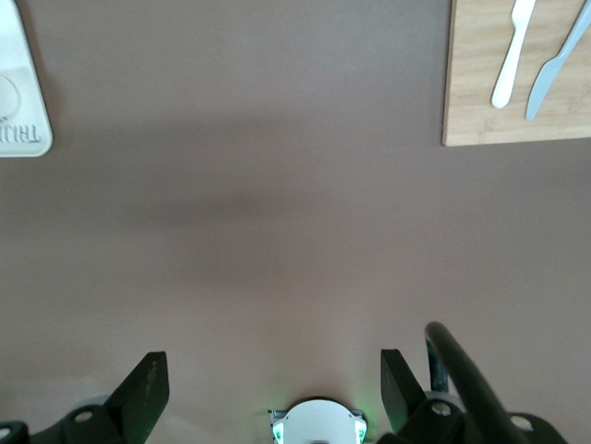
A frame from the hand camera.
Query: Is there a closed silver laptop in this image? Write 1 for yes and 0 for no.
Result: 0
Query: How far does the camera sit from the surface at (110, 364)?
Result: The surface at (110, 364) has a depth from the camera of 68.5 cm.
Query: Quick one: depth of the surface at (30, 176)?
Result: The image puts the surface at (30, 176) at a depth of 55.1 cm.
Query: What's the depth to the cutting board?
Result: The camera sees the cutting board at a depth of 48.5 cm.
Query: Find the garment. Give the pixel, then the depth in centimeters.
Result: I can't see the garment here.
